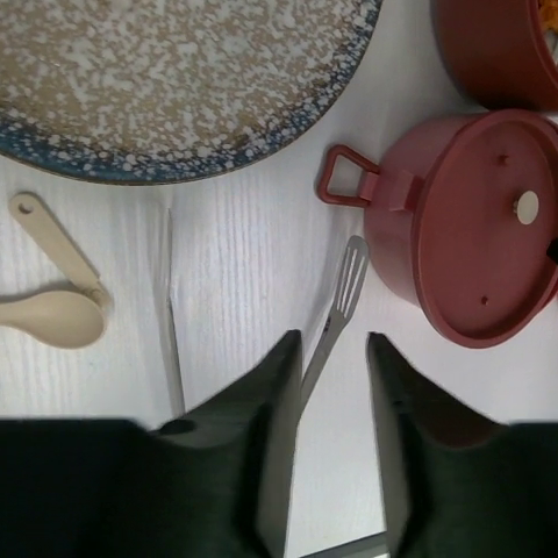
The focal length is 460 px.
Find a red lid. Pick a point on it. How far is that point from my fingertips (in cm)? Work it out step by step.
Where the fingertips would meet: at (337, 342), depth ≈ 14.9 cm
Red lid: at (498, 197), depth ≈ 28.3 cm
Ahead = object depth - fingertip depth = 28.3 - 14.9 = 13.4 cm
Right of the fingertips ≈ 9.9 cm
Down from the fingertips ≈ -7.3 cm
Distance = √(ahead² + right² + down²) = √(13.4² + 9.9² + (-7.3)²) = 18.2 cm
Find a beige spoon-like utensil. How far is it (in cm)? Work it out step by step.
Location: (61, 319)
Edge pixels: (37, 294), (37, 340)
Size in the image = 340 - 294 = 46 px
True size ≈ 2.6 cm
Distance = focal length · true size / size in the image = 460 · 2.6 / 46 = 26.0 cm
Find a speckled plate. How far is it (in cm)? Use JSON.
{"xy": [123, 92], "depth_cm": 23.4}
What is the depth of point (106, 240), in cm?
25.6
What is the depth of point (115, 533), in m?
0.032
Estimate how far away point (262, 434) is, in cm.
7.0
